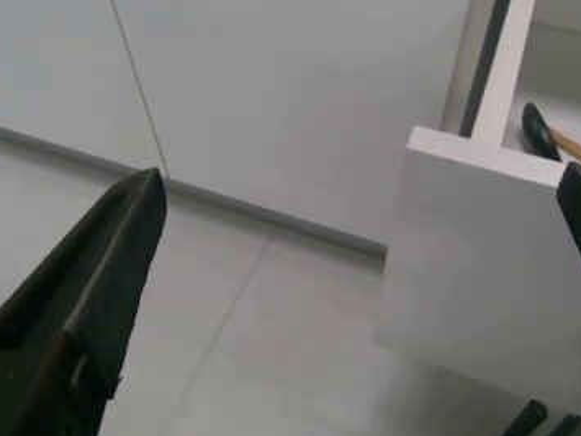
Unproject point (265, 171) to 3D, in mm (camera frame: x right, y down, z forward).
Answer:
(-34, -66, 762)

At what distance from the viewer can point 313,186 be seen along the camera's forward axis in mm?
746

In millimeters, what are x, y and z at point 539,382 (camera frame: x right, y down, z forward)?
(186, 123, 388)

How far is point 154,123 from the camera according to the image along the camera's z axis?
77.9cm

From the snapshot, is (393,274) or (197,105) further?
(197,105)

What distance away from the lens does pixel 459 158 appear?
0.792 feet

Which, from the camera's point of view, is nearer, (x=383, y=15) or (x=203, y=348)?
(x=383, y=15)

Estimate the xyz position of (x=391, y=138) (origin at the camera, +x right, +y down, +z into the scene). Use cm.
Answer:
(12.0, -9.4, 62.2)

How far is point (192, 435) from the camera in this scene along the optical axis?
0.714 meters

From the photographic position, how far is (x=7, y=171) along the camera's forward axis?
1036 mm

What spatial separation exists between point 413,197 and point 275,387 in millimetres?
539

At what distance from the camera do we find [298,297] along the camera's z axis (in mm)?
822

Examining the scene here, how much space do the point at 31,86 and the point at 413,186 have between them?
741 mm

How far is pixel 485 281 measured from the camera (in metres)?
0.307

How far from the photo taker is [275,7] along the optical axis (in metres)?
0.547

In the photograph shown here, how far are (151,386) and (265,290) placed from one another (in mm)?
211

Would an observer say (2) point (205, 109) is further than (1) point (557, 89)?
Yes

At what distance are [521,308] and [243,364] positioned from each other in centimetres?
51.9

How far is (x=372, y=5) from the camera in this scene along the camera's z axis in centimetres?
50.3

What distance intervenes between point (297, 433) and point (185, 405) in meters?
0.156

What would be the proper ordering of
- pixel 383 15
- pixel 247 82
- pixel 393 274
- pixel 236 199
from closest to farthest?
pixel 393 274 → pixel 383 15 → pixel 247 82 → pixel 236 199

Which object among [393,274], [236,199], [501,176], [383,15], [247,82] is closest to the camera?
[501,176]

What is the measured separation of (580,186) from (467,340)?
279 mm
